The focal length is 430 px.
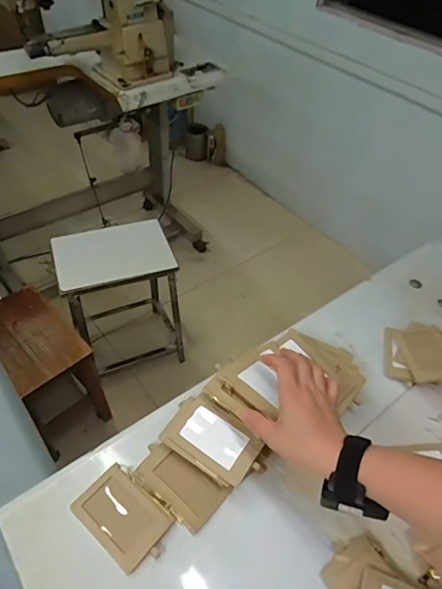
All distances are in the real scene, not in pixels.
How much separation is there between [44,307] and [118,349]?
421mm

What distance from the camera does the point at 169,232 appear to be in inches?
73.85

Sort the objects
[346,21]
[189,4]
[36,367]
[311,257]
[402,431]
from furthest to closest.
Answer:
1. [311,257]
2. [189,4]
3. [346,21]
4. [36,367]
5. [402,431]

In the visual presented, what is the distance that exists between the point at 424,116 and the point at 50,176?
1.885 meters

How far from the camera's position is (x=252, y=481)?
1.830 feet

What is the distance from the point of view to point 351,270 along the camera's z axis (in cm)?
208.4

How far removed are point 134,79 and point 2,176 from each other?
54.00 inches

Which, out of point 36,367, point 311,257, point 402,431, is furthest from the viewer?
point 311,257

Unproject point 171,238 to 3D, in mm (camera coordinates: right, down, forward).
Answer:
(-212, -244, 1867)

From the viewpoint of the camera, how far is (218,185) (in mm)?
2225

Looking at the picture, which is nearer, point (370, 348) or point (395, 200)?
point (370, 348)

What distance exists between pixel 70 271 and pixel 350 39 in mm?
1140

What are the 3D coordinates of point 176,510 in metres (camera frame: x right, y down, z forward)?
(-0.054, 0.264, 0.528)

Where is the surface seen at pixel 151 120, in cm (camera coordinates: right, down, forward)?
(-25.1, -62.7, 156.0)

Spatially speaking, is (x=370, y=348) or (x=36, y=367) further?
(x=36, y=367)

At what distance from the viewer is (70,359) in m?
1.074

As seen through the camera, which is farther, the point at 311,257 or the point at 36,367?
the point at 311,257

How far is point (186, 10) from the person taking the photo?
1.674 metres

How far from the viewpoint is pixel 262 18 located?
5.058 feet

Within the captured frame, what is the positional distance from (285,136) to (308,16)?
492 millimetres

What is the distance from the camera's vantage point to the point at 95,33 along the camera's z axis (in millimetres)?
1152

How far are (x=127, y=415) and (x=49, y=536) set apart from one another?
35.62 inches

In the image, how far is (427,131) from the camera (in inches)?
55.44
